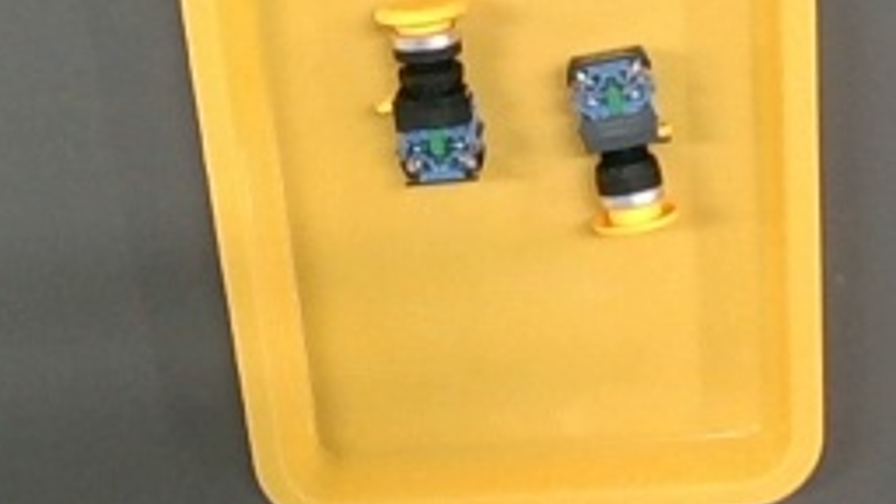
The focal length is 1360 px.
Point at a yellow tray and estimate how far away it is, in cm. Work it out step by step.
Pixel: (453, 355)
Edge pixels: (208, 171), (816, 132)
Size in the image = √((816 - 208)² + (171 - 132)²) = 609 px
Real size ≈ 26.6 cm
Depth = focal length · real size / size in the image = 1360 · 26.6 / 609 = 59.4 cm
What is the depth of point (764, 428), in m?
0.656
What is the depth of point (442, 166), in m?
0.585
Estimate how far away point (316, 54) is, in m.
0.604
